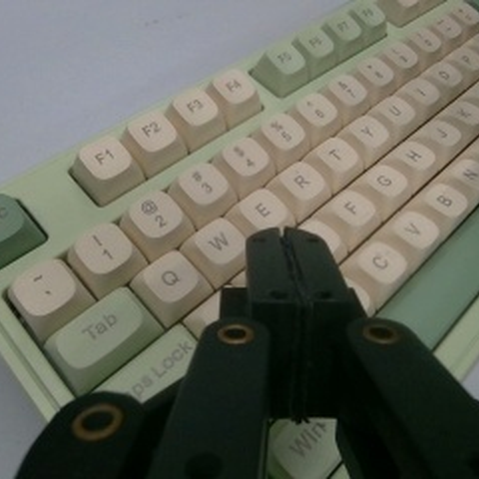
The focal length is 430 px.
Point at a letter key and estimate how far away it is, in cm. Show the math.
Position in the image: (300, 184)
Edge pixels: (285, 171), (316, 206)
Size in the image = sqrt((316 - 285)**2 + (206 - 171)**2) = 47 px
Physical size ~ 1.6 cm
Distance from the camera = focal length * physical size / size in the image = 430 * 1.6 / 47 = 14.6 cm
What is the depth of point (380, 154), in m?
0.17
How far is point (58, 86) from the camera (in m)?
0.22
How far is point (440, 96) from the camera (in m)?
0.18
